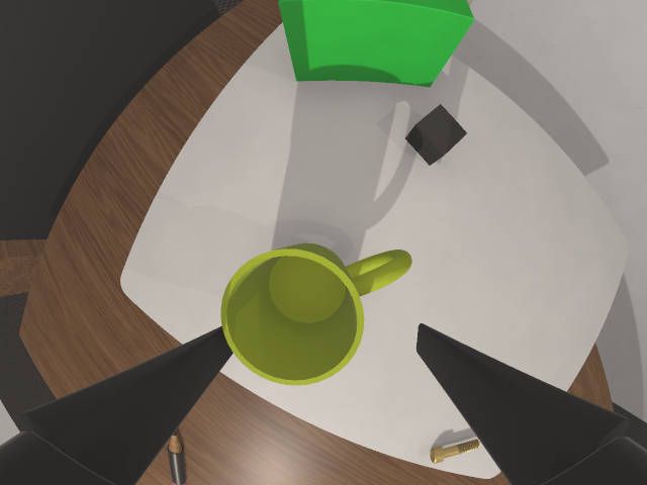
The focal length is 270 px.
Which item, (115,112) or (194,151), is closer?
(194,151)

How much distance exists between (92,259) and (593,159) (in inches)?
31.95

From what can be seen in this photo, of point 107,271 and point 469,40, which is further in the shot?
point 469,40

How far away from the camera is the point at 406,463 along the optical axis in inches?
8.21

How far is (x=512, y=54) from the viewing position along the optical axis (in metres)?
0.327

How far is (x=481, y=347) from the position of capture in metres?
0.203

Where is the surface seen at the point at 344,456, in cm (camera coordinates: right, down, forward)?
(2.1, 21.4, 21.0)

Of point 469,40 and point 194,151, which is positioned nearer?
point 194,151

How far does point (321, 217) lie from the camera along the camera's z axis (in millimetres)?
204

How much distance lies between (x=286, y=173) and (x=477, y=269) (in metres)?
0.177

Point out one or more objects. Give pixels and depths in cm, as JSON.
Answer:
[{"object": "block", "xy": [435, 134], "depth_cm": 17.1}, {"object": "bolt", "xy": [452, 450], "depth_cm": 19.4}, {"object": "box", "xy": [373, 38], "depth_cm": 14.2}, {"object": "marker", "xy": [176, 461], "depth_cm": 19.8}, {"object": "mug", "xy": [302, 310], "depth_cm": 20.2}]

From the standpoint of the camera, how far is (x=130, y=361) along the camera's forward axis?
213mm

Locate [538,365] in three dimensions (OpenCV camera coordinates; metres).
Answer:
(0.230, 0.132, 0.202)

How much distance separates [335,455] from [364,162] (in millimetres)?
276

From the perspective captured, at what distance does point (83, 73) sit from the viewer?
0.257 m

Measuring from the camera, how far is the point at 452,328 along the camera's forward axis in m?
0.204

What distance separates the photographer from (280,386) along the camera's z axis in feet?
0.684

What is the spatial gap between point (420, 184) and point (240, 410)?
25.8cm
